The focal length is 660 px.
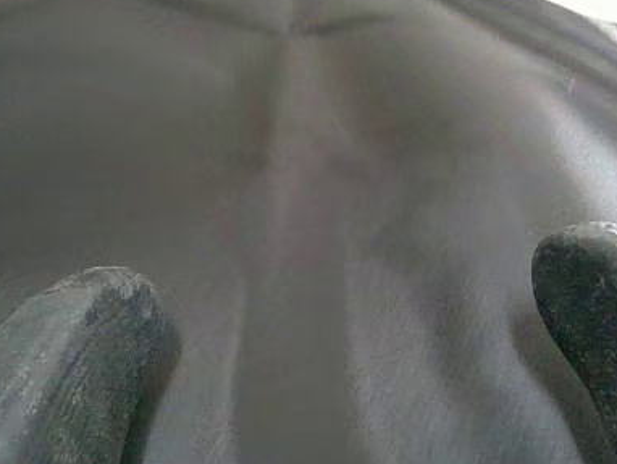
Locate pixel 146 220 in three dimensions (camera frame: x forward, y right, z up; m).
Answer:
(0.141, -0.035, 0.002)

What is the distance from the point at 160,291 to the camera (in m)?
0.124

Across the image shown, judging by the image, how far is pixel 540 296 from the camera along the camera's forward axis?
0.312 feet

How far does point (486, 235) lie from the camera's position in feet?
0.455

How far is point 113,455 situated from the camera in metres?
0.080

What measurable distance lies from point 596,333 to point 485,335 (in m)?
0.031

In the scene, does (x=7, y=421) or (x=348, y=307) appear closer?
(x=7, y=421)

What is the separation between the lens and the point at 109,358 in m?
0.081

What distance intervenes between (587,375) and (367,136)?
3.73 inches

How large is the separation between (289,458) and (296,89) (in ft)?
0.385

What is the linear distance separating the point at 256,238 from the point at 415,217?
35mm

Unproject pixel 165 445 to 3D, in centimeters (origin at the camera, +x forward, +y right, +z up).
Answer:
(9.7, -2.1, -3.1)

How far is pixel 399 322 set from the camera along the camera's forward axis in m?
0.119

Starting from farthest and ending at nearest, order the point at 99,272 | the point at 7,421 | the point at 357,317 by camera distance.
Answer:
1. the point at 357,317
2. the point at 99,272
3. the point at 7,421

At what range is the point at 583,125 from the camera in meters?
0.176

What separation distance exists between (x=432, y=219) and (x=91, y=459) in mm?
91

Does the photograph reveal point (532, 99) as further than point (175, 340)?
Yes

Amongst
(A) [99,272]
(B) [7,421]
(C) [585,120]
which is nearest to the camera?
(B) [7,421]

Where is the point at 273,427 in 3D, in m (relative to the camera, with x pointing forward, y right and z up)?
(0.101, -0.005, -0.030)

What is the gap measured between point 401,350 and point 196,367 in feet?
0.115

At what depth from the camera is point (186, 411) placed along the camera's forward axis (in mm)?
102

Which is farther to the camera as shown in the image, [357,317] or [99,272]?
[357,317]

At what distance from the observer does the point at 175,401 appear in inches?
4.07
